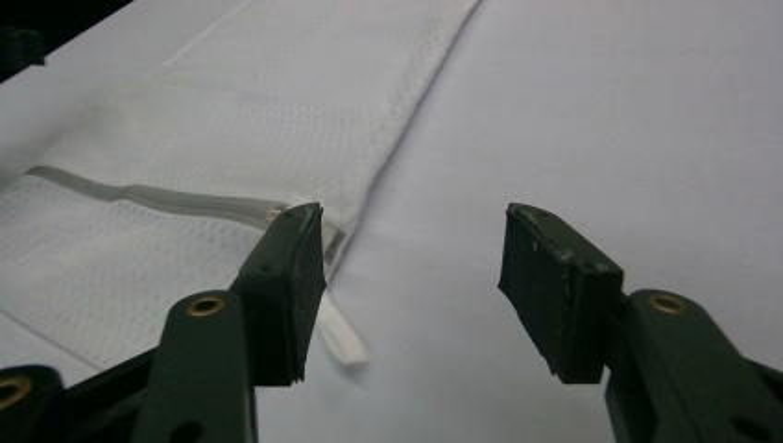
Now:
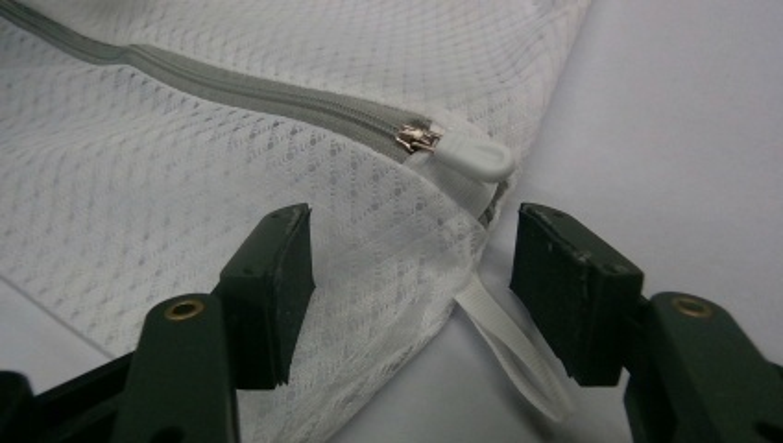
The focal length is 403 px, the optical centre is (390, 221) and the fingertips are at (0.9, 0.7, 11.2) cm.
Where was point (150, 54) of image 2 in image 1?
[138, 190]
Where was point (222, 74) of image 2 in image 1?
[179, 195]
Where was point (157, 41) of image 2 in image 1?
[143, 180]
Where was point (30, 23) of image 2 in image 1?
[68, 182]
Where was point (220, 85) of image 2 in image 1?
[178, 203]
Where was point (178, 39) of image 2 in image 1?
[155, 177]
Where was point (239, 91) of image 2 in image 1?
[188, 205]
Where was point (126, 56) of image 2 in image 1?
[124, 193]
